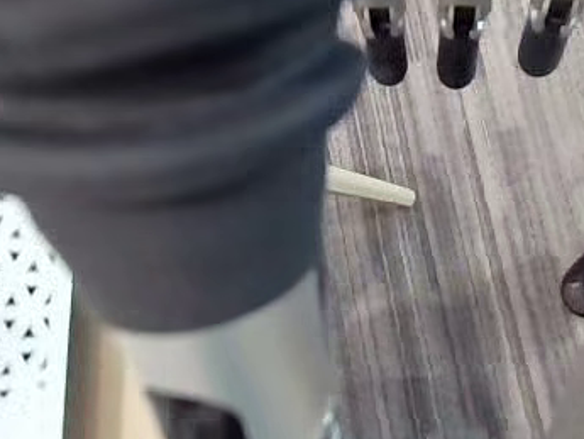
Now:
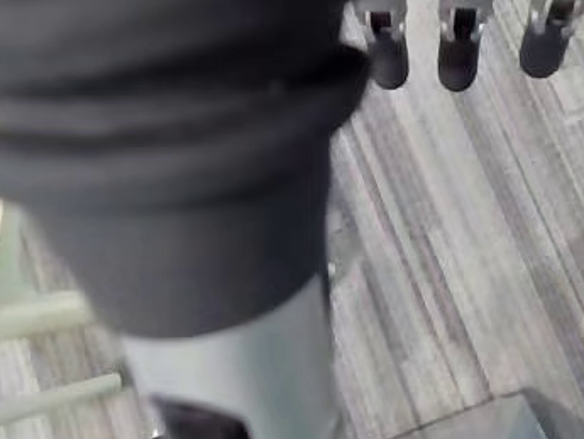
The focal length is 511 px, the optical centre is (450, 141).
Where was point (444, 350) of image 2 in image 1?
out of view
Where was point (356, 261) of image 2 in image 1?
out of view
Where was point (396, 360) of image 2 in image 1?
out of view
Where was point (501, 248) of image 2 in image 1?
out of view
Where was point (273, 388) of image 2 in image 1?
on the gripper
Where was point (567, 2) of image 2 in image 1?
on the gripper
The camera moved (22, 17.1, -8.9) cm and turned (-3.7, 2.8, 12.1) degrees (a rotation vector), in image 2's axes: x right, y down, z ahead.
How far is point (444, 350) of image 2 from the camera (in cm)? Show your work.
Match in image 1: out of view, so can't triangulate
Estimated depth ≈ 60.0 cm
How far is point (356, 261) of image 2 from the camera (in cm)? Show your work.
Match in image 1: out of view, so can't triangulate
Estimated depth ≈ 64.1 cm
